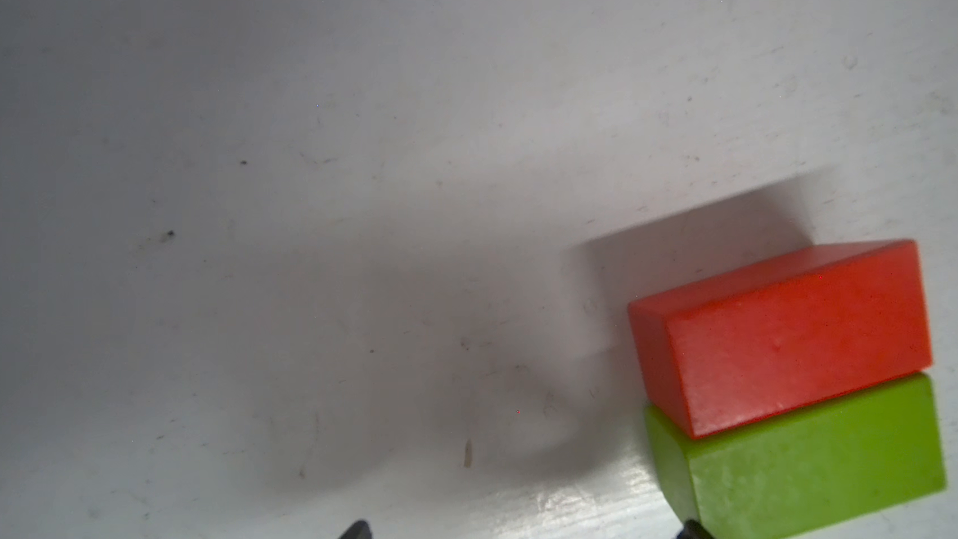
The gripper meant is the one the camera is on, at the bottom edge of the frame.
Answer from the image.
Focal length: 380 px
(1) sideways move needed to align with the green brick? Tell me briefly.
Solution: Estimate: 0.076 m right.
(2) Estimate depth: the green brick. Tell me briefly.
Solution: Maybe 0.090 m.
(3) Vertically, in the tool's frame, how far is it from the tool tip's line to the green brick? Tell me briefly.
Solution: Jog 0.020 m up.
